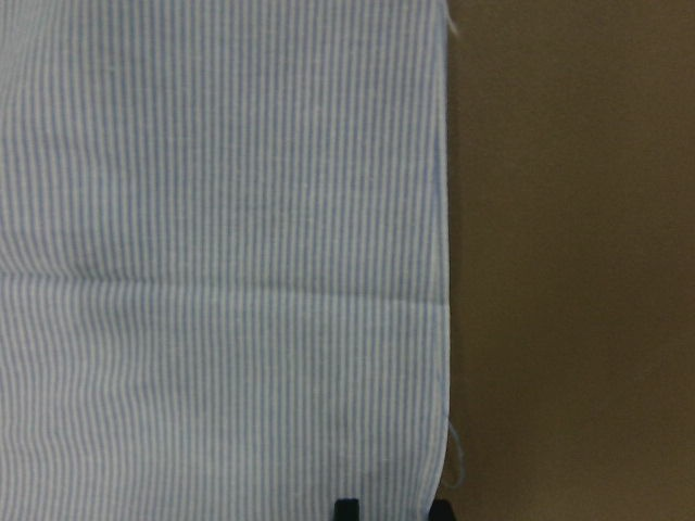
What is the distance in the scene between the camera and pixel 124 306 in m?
0.147

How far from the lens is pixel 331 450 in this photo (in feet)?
0.505

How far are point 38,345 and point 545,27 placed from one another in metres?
0.173

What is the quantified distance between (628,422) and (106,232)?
0.539 ft

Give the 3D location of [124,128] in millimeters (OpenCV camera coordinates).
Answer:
(-62, -36, 139)

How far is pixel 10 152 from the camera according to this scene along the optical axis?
0.445ft

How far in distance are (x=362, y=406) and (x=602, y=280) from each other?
3.16 inches

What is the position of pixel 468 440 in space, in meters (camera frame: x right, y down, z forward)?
(0.037, 0.056, 0.154)

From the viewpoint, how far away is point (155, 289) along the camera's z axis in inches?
5.82

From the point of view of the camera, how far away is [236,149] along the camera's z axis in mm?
144

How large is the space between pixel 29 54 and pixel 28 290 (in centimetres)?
6.6

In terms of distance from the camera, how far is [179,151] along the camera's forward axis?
143 millimetres

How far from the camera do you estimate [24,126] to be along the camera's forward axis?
135 millimetres

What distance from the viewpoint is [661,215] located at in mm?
145

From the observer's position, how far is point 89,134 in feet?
0.451

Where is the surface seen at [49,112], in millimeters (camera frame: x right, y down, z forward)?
(-81, -40, 135)

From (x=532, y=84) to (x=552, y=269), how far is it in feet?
0.175

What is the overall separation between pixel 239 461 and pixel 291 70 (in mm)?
118
